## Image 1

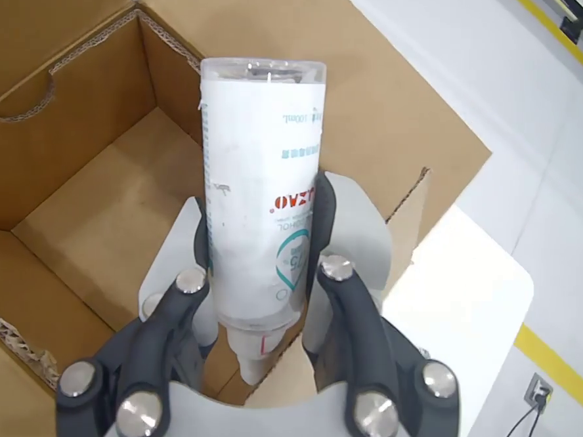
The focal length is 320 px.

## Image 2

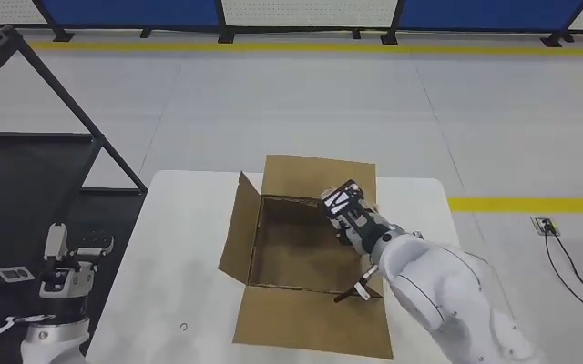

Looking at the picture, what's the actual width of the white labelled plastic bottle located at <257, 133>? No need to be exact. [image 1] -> About 36 millimeters
